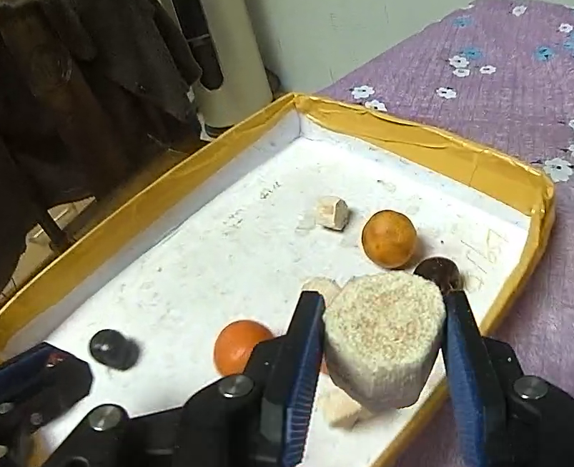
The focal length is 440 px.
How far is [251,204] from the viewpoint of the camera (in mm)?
314

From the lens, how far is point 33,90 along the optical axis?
75.4cm

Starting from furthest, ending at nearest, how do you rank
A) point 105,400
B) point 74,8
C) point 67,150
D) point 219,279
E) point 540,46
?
point 67,150
point 74,8
point 540,46
point 219,279
point 105,400

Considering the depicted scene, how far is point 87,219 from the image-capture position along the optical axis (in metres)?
0.91

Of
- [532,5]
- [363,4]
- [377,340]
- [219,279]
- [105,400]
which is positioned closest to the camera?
[377,340]

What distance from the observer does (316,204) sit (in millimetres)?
296

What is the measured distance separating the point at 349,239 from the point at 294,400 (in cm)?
19.3

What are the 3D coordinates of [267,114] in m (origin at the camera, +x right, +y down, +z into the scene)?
(-0.016, -0.090, 0.328)

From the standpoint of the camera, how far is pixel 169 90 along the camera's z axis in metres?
0.95

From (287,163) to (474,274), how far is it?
0.556 feet

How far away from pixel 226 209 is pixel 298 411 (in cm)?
24.5

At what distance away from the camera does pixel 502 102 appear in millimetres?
336

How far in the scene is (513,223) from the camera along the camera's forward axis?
9.33 inches

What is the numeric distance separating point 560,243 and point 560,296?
0.04 m

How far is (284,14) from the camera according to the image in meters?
1.76

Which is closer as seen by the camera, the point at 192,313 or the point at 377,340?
the point at 377,340

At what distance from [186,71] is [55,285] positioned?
85.4cm

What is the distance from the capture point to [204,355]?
0.24 metres

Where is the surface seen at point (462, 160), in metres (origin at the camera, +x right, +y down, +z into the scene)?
(0.106, -0.044, 0.251)

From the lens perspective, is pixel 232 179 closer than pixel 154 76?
Yes

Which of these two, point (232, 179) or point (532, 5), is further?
point (532, 5)

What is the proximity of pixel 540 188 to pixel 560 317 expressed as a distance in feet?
0.23

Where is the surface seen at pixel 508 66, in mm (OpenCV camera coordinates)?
(218, -168, 378)
